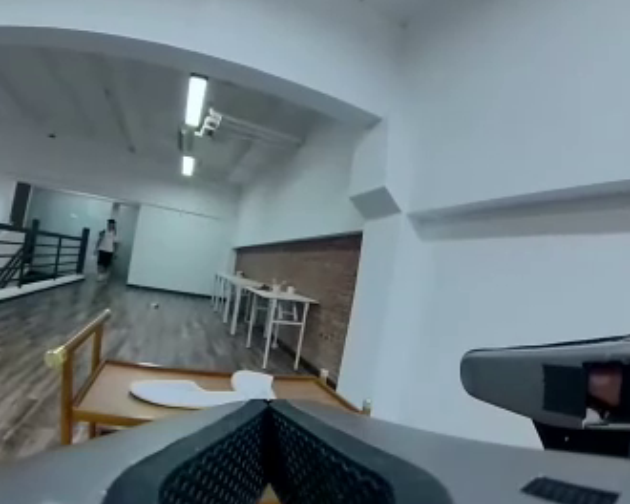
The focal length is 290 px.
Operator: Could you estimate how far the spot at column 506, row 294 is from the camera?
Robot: 1375 mm
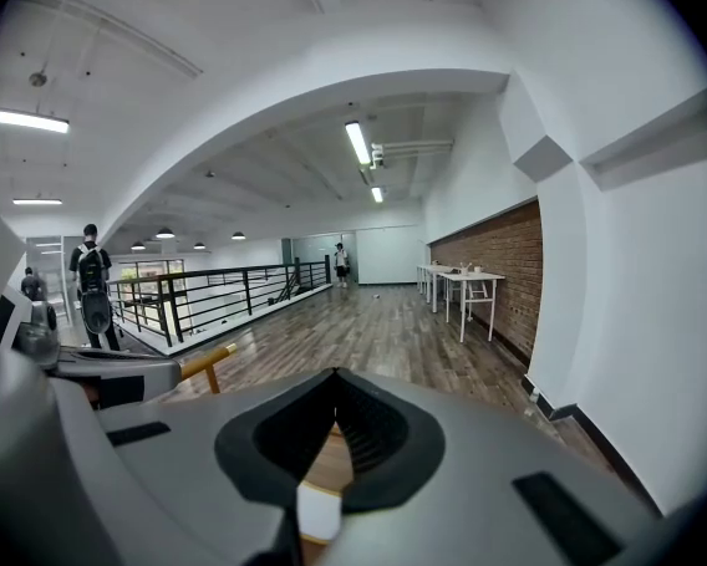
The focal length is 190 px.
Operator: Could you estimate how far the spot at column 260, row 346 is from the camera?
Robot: 2132 mm
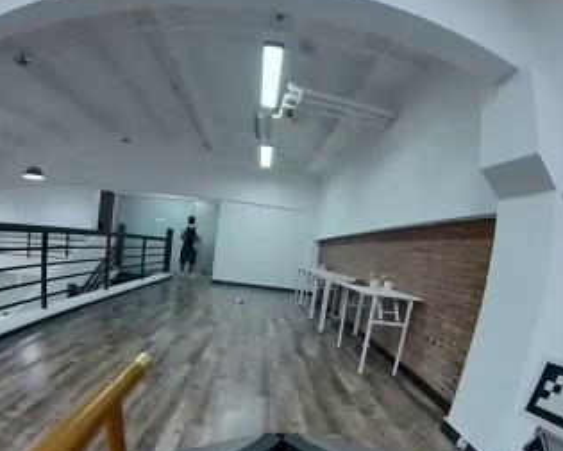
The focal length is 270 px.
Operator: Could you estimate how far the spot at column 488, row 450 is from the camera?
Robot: 867 mm
